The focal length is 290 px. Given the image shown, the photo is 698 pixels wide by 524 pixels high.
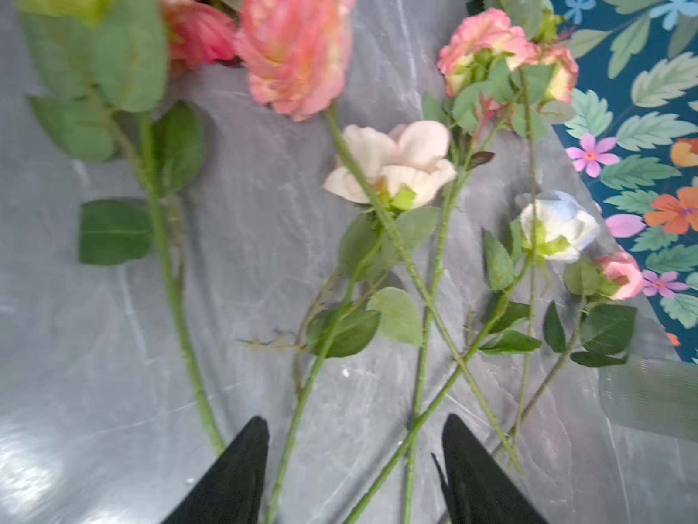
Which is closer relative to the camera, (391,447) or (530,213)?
(391,447)

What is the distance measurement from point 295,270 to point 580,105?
422 mm

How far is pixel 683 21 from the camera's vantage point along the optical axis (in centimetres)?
27.5

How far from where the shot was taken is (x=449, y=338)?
245 mm

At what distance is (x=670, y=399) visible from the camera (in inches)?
12.14

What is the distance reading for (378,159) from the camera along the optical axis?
0.20 metres

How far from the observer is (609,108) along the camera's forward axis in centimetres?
35.1

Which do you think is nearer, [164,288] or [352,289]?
[164,288]

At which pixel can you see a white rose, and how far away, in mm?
(559, 226), 268 mm

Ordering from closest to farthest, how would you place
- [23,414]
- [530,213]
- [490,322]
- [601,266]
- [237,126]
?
[23,414] < [237,126] < [490,322] < [530,213] < [601,266]

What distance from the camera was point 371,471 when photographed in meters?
0.20

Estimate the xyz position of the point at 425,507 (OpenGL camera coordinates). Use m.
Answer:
(0.059, -0.177, -0.220)

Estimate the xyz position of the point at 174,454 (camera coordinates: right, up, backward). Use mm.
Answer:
(-92, -95, -158)

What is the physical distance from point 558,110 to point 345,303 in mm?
293

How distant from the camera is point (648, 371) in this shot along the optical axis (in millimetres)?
326

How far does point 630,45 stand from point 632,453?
0.47m

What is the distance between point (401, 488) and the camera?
21.3cm

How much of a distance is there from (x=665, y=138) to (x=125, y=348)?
1.832ft
